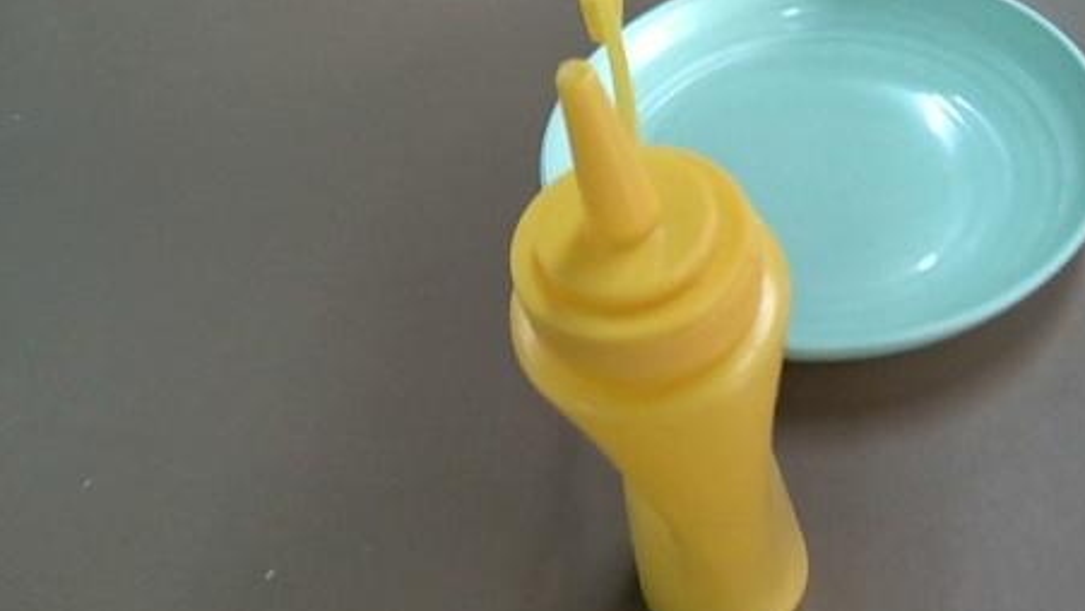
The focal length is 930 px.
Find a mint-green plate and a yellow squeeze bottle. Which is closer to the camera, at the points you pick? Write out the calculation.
Mint-green plate: pixel (905, 121), depth ≈ 35.2 cm
Yellow squeeze bottle: pixel (650, 313), depth ≈ 14.0 cm
Depths: 14.0 < 35.2
Closer: yellow squeeze bottle
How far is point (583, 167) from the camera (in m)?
0.14
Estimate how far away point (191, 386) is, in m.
0.33
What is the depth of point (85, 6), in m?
0.50
